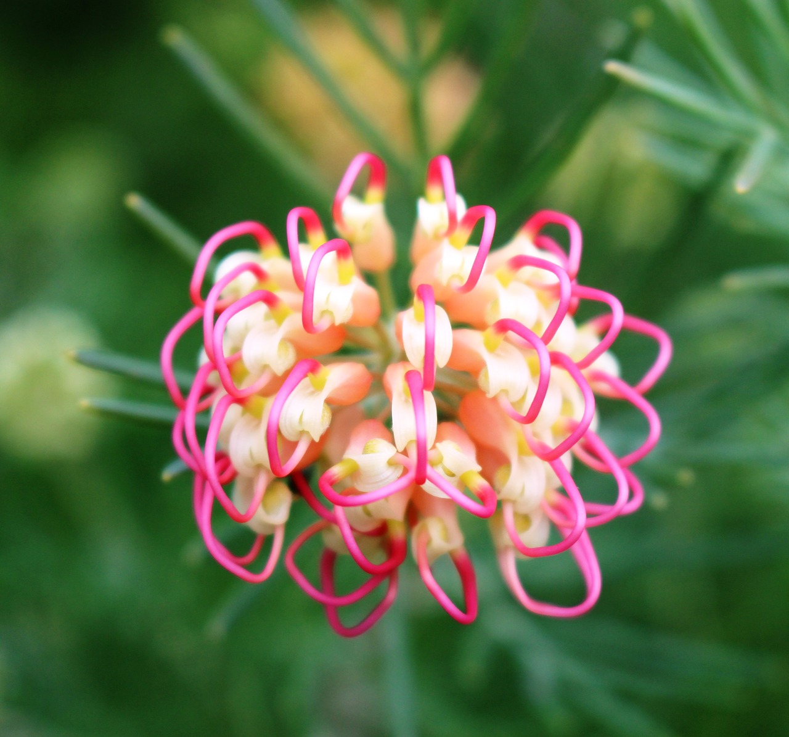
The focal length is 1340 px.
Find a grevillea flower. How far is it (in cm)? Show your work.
Position in the image: (405, 398)
Edge pixels: (165, 374), (658, 421)
Span in the image = √((658 - 165)² + (421 - 374)²) = 495 px
Real span ≈ 4.1 cm
Distance = focal length · real span / span in the image = 1340 · 4.1 / 495 = 11.1 cm
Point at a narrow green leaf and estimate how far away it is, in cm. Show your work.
Position in the image: (571, 126)
Edge pixels: (503, 219), (650, 13)
Span in the image = √((650 - 503)² + (219 - 13)²) = 253 px
Real span ≈ 2.3 cm
Distance = focal length · real span / span in the image = 1340 · 2.3 / 253 = 12.2 cm
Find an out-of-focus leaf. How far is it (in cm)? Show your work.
Position in the image: (245, 115)
Edge pixels: (165, 29), (326, 201)
Span in the image = √((326 - 165)² + (201 - 29)²) = 236 px
Real span ≈ 2.3 cm
Distance = focal length · real span / span in the image = 1340 · 2.3 / 236 = 13.1 cm
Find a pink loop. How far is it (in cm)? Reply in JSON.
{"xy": [277, 415], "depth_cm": 10.4}
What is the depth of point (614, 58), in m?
0.116
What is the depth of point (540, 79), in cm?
17.1
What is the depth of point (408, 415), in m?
0.104
